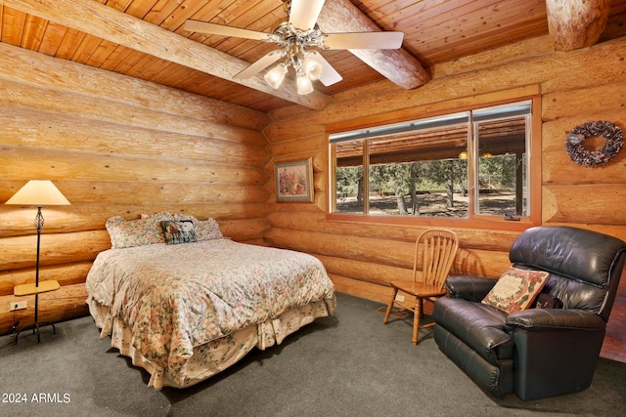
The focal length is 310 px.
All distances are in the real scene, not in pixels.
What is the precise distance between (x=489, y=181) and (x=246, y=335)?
2.84 m

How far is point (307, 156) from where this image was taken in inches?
184

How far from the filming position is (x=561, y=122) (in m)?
2.67

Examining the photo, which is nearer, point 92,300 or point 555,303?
point 555,303

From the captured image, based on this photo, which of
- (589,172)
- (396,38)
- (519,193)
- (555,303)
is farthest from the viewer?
(519,193)

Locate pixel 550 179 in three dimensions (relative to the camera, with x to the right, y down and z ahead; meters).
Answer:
(2.12, -0.26, 2.73)

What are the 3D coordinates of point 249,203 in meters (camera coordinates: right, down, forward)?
(-1.05, -0.08, 5.06)

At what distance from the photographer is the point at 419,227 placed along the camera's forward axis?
3.52m

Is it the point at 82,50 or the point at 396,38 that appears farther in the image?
the point at 82,50

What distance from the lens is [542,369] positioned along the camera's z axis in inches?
75.0

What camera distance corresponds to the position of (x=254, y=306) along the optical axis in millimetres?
2426

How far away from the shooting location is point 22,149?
118 inches

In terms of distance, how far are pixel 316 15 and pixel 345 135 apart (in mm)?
2711

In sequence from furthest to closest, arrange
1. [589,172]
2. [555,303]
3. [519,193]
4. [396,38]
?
[519,193] → [589,172] → [555,303] → [396,38]

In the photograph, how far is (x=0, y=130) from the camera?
2.86m

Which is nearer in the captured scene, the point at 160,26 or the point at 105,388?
the point at 105,388

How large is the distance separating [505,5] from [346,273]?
324cm

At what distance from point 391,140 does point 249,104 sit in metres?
2.31

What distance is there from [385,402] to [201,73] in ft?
12.2

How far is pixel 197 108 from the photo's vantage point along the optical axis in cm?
429

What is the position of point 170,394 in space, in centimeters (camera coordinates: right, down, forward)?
(-95, 125, 204)

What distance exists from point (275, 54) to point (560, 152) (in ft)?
8.44

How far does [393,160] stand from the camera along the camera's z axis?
403 cm
